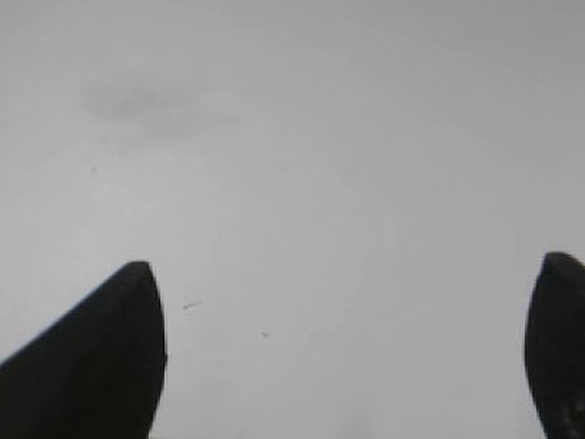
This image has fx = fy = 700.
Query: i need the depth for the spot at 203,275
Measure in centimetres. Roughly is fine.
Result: 30 centimetres
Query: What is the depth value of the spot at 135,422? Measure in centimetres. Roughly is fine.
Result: 11 centimetres
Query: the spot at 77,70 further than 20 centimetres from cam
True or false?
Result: true
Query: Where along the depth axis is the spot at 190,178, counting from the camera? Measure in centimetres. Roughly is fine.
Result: 31 centimetres
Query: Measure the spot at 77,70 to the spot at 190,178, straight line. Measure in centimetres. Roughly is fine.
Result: 7 centimetres
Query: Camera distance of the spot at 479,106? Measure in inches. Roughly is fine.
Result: 13 inches
